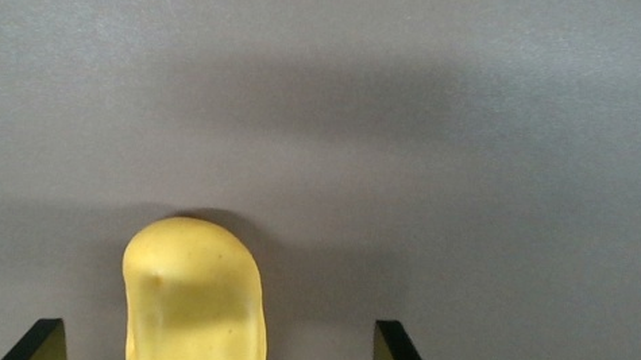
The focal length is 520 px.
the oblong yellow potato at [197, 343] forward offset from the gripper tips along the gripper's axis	0.006 m.
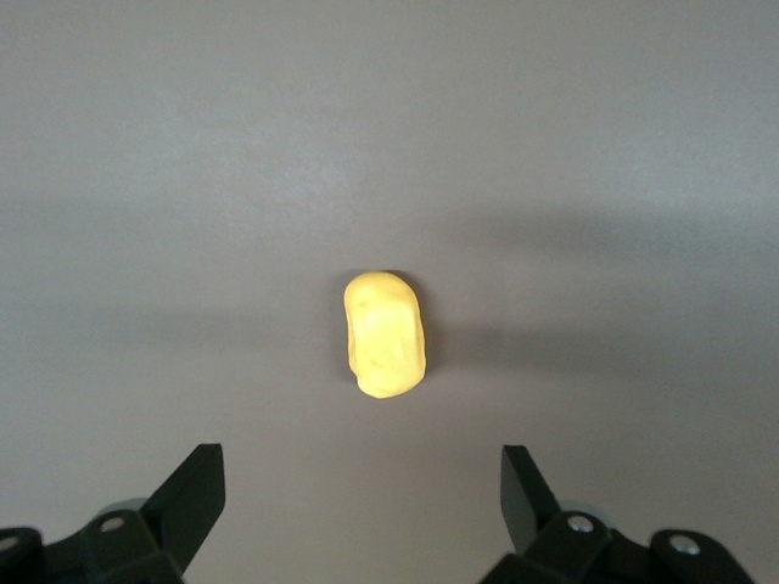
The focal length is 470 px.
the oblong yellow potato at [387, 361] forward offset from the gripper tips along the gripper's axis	0.149 m.
